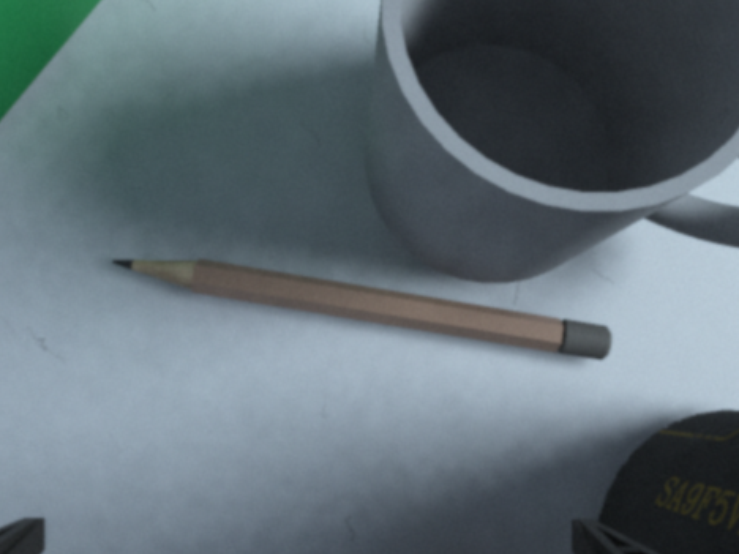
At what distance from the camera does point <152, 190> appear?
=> Estimated at 20.7 centimetres.
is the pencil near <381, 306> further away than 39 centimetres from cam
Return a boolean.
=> false
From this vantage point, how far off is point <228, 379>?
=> I'd say 20.1 centimetres.
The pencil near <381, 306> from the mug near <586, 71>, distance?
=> The distance is about 8.2 centimetres.
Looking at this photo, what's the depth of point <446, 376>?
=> Depth: 20.3 centimetres.
